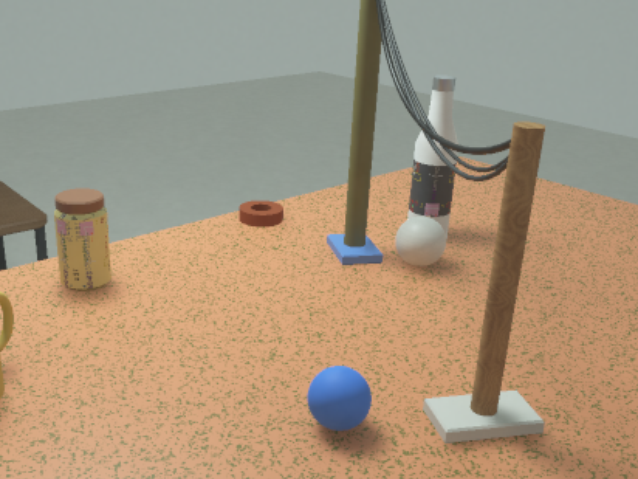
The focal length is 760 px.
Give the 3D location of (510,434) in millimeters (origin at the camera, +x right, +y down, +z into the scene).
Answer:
(169, 173, 684)

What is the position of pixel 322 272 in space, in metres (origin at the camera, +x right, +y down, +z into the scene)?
(0.005, 0.043, 1.001)

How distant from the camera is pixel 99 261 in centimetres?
90.3

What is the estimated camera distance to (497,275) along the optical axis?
2.103ft

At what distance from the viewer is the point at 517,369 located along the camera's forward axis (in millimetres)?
797

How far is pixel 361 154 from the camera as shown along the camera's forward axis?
998 mm

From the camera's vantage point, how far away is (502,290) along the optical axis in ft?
2.110

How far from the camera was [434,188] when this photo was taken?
108.6cm

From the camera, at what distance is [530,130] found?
593 millimetres

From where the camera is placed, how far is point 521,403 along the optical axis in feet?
2.332

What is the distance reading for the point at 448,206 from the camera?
43.60 inches
